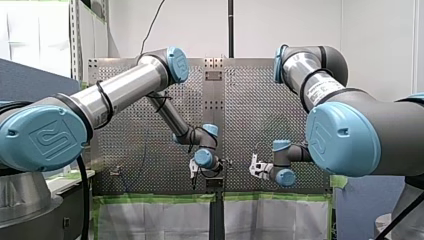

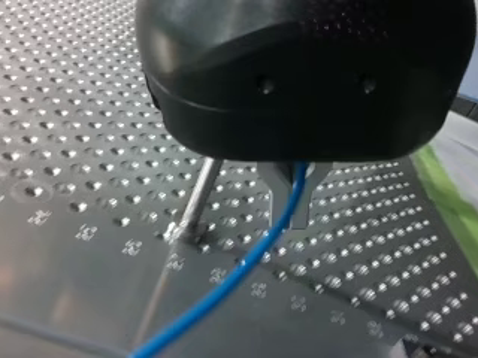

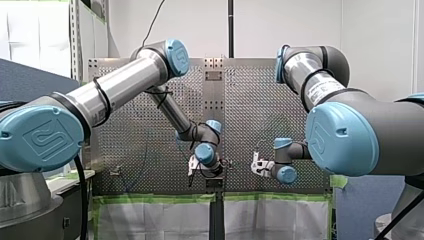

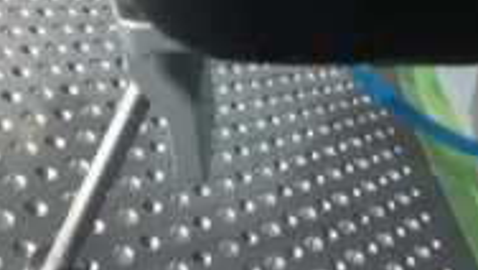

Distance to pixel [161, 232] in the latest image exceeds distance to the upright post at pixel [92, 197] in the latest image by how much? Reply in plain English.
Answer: Behind the upright post at pixel [92, 197] in the latest image, at a greater camera distance, sits pixel [161, 232] in the latest image, by 0.061 m.
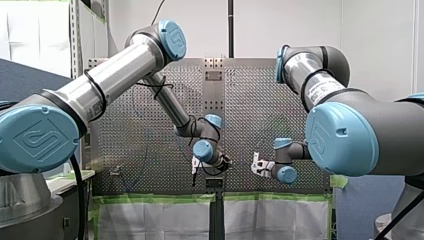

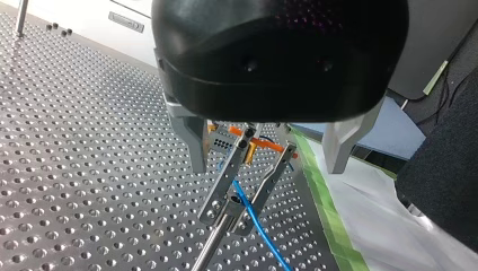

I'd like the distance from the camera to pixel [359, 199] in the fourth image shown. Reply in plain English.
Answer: Along the camera's viewing axis, pixel [359, 199] in the fourth image shown is 0.366 m out.
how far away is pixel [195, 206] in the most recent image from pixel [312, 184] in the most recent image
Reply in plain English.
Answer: Going straight from pixel [312, 184] in the most recent image to pixel [195, 206] in the most recent image covers 0.267 m.
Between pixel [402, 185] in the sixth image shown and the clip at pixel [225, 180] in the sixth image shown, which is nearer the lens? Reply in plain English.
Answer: The nearer to the camera, of the clip at pixel [225, 180] in the sixth image shown and pixel [402, 185] in the sixth image shown, is the clip at pixel [225, 180] in the sixth image shown.
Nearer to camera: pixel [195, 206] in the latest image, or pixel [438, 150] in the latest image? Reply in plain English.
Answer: Comparing pixel [195, 206] in the latest image and pixel [438, 150] in the latest image, the smaller distance from the camera belongs to pixel [195, 206] in the latest image.
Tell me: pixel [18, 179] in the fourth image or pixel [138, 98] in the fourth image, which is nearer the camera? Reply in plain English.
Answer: Comparing pixel [18, 179] in the fourth image and pixel [138, 98] in the fourth image, the smaller distance from the camera belongs to pixel [138, 98] in the fourth image.
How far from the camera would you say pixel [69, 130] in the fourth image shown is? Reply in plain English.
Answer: The distance between the lens and pixel [69, 130] in the fourth image shown is 0.308 m.
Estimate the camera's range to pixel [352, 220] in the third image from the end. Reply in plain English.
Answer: The range from the camera to pixel [352, 220] in the third image from the end is 0.347 m.
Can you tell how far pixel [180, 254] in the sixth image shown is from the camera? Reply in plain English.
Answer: The range from the camera to pixel [180, 254] in the sixth image shown is 0.312 m.
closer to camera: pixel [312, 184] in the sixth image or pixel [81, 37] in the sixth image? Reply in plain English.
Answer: Of pixel [312, 184] in the sixth image and pixel [81, 37] in the sixth image, the shallower in depth is pixel [312, 184] in the sixth image.
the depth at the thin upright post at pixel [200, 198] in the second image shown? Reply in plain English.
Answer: The camera sees the thin upright post at pixel [200, 198] in the second image shown at a depth of 0.211 m.
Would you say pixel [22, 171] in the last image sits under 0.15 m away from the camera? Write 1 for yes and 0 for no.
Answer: 0
